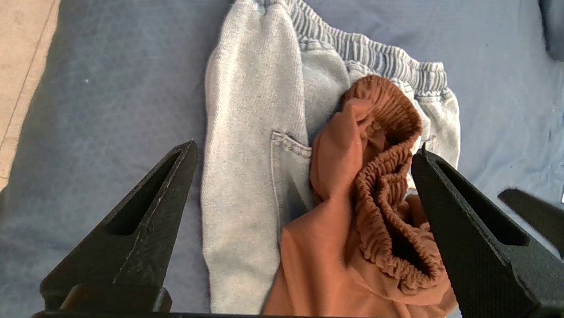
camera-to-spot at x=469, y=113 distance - 50.4 cm
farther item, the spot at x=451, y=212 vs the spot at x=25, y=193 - The spot at x=25, y=193
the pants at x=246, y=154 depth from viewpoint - 24.4 cm
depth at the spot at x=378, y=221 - 22.4 cm
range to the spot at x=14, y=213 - 20.2 cm
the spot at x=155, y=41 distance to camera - 21.0 cm
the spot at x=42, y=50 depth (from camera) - 20.8 cm
